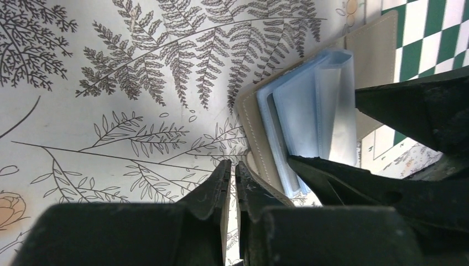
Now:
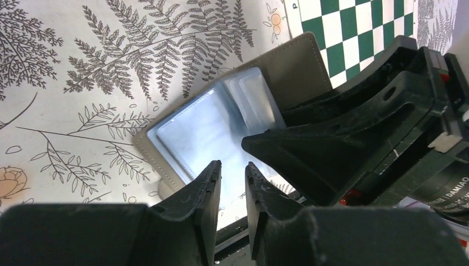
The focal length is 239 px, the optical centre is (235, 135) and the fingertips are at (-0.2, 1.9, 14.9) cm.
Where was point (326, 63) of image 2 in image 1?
[398, 66]
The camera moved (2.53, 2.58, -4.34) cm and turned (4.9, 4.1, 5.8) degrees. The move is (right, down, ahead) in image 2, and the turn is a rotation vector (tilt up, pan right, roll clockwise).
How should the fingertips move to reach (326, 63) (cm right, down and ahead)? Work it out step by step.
Match in image 1: (398, 66)
Lens distortion: small
Without the rotation = (398, 66) rotated by (-4.9, -4.1, -5.8) degrees = (365, 76)
Parallax in x = 365 − 326 = 39 px
Pixels from centre = 365 − 235 = 130 px
Depth = (focal length × move right − pixels from centre × move ahead) ÷ parallax = (239 × 2.53 − 130 × (-4.34)) ÷ 39 = (604.67 − (-564.2)) ÷ 39 = 1168.87 ÷ 39 = 30.0 cm
Right of the camera = (x − centre x) × depth ÷ focal length = (326 − 235) × 30.0 ÷ 239 = 11.4 cm
Down from the camera = (y − centre y) × depth ÷ focal length = (63 − 135) × 30.0 ÷ 239 = -9.0 cm
From the fingertips = (right, down, depth) − fingertips = (11.4, -9.0, 30.0) − (-0.2, 1.9, 14.9) = (11.6, -10.9, 15.1) cm
Would closing now pinch that exact spot? no
